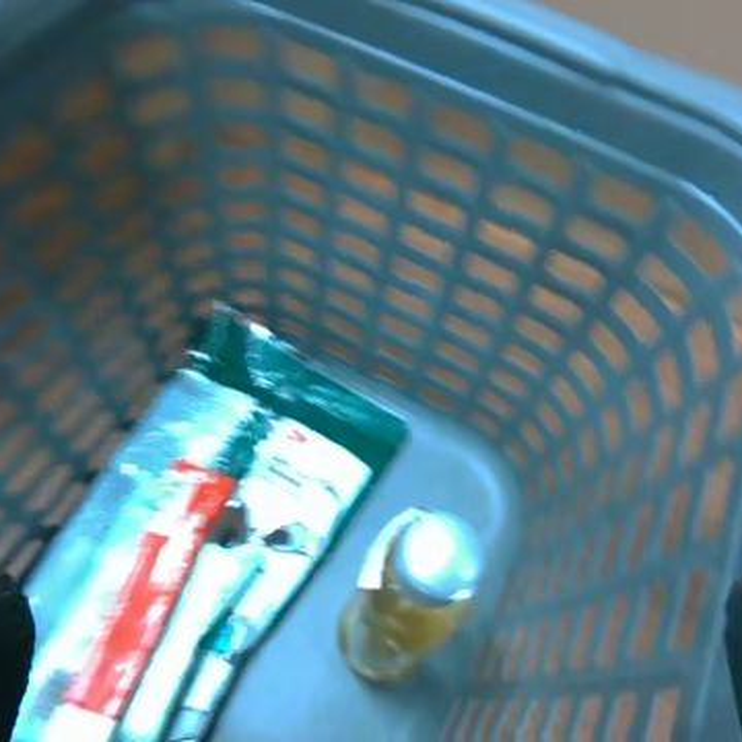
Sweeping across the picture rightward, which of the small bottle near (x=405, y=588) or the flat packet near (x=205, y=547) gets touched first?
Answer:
The flat packet
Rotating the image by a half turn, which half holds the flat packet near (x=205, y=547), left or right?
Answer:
Right
